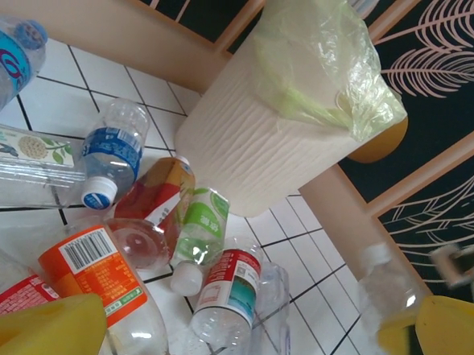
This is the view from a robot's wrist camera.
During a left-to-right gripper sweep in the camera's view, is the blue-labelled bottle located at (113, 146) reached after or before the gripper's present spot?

before

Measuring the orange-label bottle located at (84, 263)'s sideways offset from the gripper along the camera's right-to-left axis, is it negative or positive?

positive

